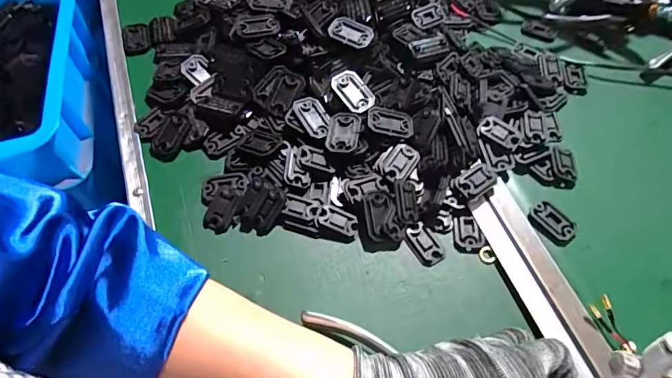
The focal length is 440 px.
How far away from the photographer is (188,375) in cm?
24.4

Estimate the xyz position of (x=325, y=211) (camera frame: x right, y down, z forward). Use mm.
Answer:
(-9, 18, 358)

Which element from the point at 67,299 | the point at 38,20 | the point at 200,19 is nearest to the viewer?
the point at 67,299

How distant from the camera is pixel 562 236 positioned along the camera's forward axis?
35.4cm

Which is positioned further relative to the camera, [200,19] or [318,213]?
[200,19]

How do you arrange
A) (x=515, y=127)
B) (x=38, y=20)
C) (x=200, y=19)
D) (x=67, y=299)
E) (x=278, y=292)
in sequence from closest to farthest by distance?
1. (x=67, y=299)
2. (x=278, y=292)
3. (x=515, y=127)
4. (x=200, y=19)
5. (x=38, y=20)

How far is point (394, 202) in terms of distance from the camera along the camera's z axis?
357 mm

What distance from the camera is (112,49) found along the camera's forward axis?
45.4cm

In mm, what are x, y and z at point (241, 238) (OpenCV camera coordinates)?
(-77, 40, 356)

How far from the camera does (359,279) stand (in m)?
0.342

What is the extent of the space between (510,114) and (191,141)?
0.945 ft

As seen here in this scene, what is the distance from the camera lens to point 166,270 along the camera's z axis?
0.861 feet

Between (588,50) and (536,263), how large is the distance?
26.8 cm

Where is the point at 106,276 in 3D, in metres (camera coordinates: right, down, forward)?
(-0.133, 0.051, 0.255)

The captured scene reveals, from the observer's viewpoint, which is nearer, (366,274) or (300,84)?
(366,274)

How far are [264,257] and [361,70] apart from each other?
19.1cm

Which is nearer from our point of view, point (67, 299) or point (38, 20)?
point (67, 299)

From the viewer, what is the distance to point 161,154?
1.294 ft

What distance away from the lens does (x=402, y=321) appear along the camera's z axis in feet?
1.066

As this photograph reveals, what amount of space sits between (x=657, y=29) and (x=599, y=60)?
84 millimetres

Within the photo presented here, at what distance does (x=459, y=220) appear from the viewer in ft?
1.185

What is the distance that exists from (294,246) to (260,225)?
0.032 metres

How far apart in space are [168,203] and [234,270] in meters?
0.084
